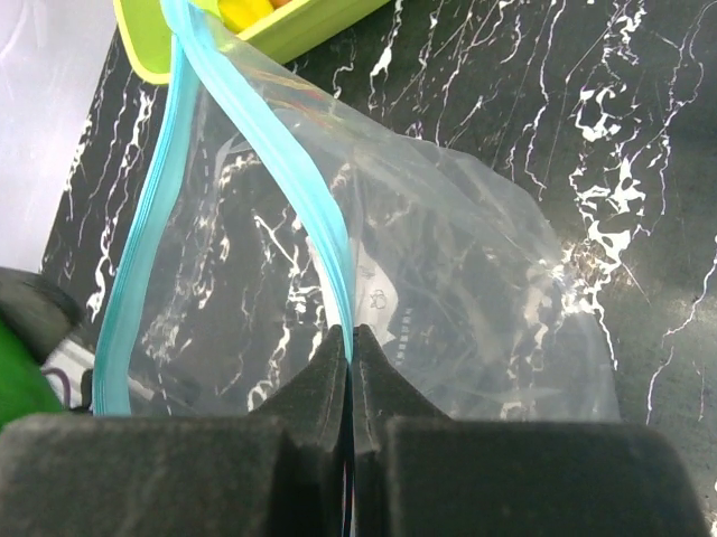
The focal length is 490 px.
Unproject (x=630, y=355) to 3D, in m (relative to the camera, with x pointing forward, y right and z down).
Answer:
(0.328, 0.185, 0.059)

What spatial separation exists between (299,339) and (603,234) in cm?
25.6

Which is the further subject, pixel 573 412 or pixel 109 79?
pixel 109 79

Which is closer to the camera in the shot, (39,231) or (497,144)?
(497,144)

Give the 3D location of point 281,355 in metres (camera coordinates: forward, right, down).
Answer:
(0.439, -0.069, 0.078)

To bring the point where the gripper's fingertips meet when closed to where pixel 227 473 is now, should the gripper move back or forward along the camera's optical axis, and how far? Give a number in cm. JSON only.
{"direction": "back", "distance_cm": 11.7}

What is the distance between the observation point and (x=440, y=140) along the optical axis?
405 mm

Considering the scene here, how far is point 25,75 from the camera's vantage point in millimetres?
567

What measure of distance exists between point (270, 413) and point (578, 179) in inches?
13.29

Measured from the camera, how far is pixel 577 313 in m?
0.34

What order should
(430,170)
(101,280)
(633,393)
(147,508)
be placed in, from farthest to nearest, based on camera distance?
(101,280) → (430,170) → (633,393) → (147,508)

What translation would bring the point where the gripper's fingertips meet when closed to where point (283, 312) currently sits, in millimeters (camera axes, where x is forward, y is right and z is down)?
(282, -63, 19)

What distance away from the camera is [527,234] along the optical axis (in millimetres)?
360

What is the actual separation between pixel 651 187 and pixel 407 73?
217mm

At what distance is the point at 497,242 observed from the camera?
358 mm

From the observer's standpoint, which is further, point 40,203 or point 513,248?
point 40,203

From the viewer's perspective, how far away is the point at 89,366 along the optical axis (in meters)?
0.55

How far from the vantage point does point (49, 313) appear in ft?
0.31

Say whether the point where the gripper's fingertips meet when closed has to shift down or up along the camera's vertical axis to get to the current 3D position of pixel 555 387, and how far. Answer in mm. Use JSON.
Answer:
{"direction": "down", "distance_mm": 64}

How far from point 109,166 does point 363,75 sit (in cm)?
33.5

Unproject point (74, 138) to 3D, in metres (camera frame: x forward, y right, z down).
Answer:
(0.613, -0.361, -0.166)

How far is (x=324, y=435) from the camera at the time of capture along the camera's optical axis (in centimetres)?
7.0

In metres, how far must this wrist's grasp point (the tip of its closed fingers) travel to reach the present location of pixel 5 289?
0.09

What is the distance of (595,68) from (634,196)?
0.10 metres

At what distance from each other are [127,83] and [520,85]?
45.9 cm

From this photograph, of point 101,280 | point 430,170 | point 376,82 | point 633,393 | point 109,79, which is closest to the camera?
point 633,393

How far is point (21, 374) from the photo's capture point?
0.302 ft
